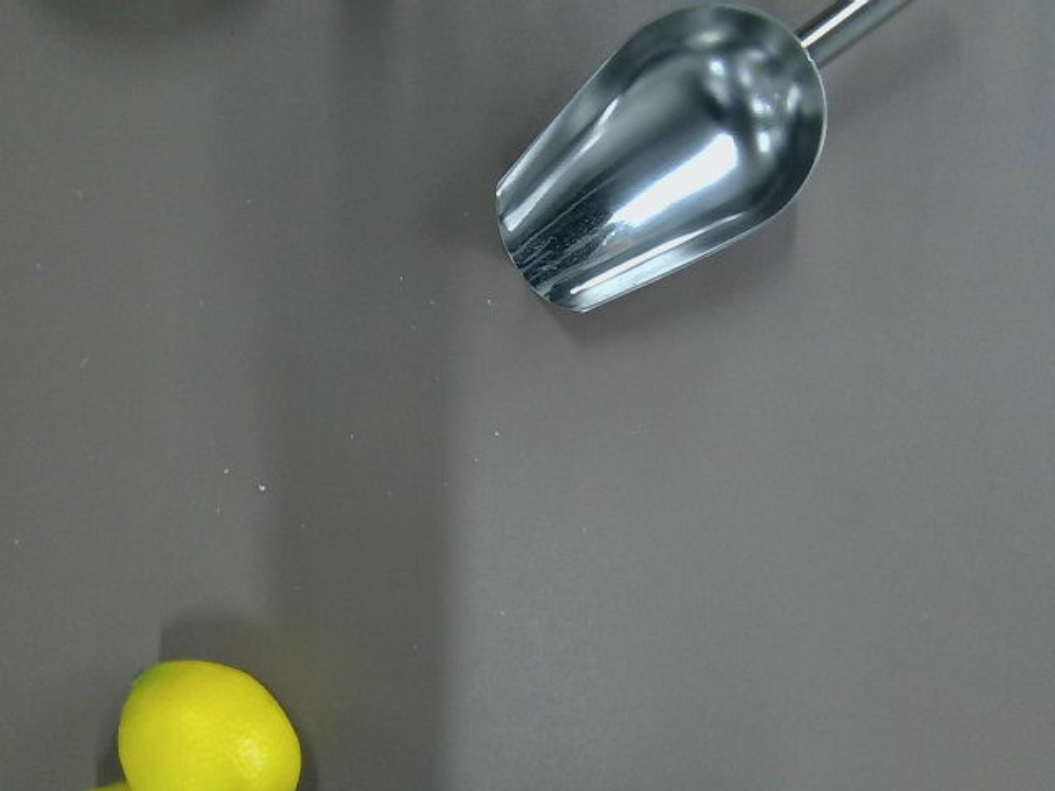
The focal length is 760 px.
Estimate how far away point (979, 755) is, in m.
0.366
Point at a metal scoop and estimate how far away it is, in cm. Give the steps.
Position in the image: (683, 147)
Opposite edges: (623, 46), (783, 206)
Apparent size = √((783 - 623)² + (206 - 46)²) = 226 px
True size ≈ 9.6 cm
Depth = focal length × true size / apparent size = 760 × 9.6 / 226 = 32.3 cm
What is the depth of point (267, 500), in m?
0.377
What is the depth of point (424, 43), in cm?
36.4
